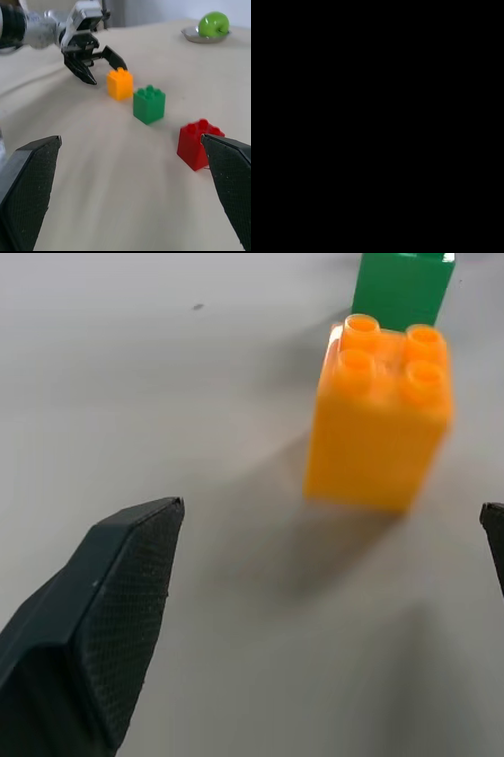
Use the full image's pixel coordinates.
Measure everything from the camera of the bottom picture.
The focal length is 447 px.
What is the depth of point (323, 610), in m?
0.106
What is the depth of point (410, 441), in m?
0.106
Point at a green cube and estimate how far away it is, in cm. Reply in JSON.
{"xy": [404, 269], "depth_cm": 15.8}
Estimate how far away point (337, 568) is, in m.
0.116
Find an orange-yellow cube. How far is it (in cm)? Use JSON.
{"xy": [381, 426], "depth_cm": 10.4}
